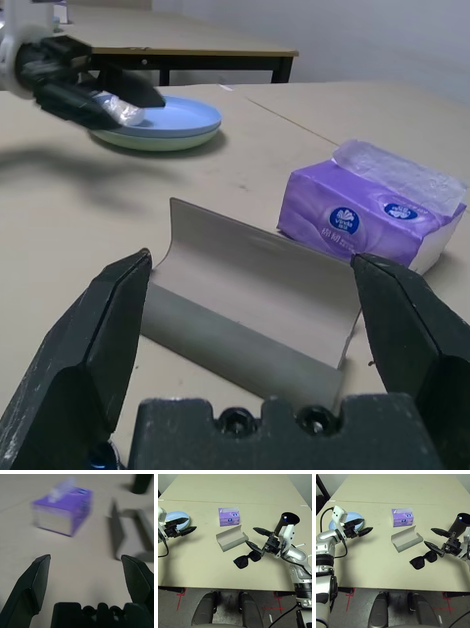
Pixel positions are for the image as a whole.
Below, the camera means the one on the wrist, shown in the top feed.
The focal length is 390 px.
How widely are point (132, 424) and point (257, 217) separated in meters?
0.24

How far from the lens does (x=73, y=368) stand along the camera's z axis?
7.3 cm

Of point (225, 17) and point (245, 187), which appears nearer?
point (245, 187)

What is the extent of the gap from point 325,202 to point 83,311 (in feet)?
0.85

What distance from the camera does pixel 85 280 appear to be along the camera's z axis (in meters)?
0.27

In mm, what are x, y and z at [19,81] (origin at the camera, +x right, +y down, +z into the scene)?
(-196, -139, 337)

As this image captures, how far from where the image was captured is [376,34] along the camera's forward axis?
1450 millimetres

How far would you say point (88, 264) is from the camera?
285mm

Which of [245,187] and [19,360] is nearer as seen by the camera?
[19,360]

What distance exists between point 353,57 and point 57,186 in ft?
4.85

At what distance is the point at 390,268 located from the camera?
0.349 ft

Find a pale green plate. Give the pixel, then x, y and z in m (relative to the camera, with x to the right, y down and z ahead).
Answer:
[160, 141], at (-0.089, -0.111, 0.454)

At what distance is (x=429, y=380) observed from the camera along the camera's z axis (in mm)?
82

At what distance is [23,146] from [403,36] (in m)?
1.39

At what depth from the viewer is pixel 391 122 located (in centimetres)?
78.1

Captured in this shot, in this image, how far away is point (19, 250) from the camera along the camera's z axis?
0.935 ft

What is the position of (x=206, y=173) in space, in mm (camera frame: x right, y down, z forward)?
(-34, -73, 456)

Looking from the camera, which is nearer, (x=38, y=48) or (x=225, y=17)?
(x=38, y=48)
